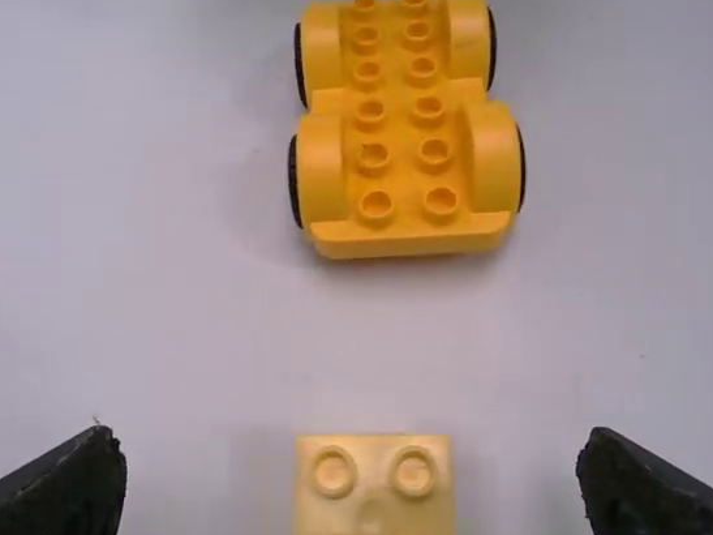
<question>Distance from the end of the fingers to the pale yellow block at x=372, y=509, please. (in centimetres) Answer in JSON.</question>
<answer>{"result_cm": 1.2}</answer>
